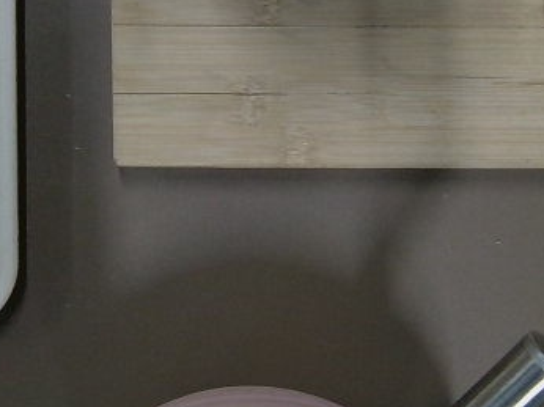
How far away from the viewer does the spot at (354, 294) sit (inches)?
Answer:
It's about 14.3 in away.
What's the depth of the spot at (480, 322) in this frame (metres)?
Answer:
It's roughly 0.366 m from the lens.
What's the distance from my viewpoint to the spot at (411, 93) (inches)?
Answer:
About 13.0 in.
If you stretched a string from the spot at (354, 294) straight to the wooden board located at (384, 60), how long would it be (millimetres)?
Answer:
Just about 115 mm.
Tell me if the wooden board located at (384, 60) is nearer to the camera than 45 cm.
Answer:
Yes
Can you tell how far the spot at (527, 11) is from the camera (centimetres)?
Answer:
Looks like 32.8 cm.
